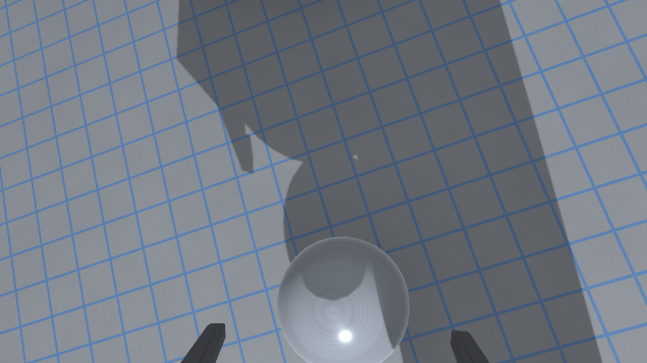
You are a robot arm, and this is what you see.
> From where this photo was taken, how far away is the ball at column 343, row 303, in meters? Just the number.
0.117
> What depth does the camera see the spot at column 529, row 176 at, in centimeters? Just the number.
15.4
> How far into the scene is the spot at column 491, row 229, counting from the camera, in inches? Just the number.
6.0
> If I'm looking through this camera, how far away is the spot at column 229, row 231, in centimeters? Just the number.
17.1
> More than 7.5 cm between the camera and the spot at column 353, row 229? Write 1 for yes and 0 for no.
1
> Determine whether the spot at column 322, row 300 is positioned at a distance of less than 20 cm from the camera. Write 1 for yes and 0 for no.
1
